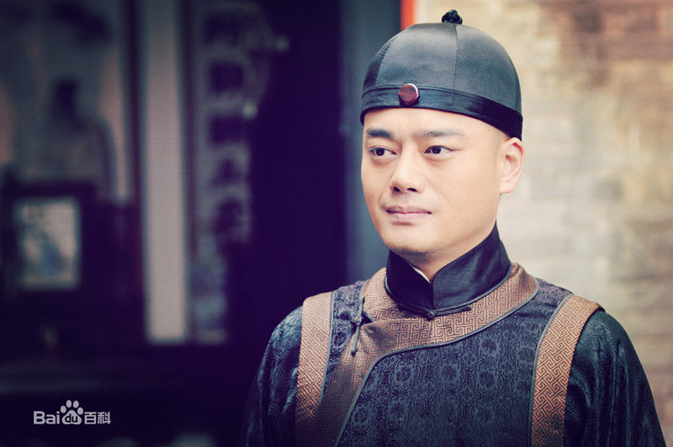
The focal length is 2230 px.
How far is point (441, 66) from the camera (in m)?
2.492
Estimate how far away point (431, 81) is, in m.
2.492
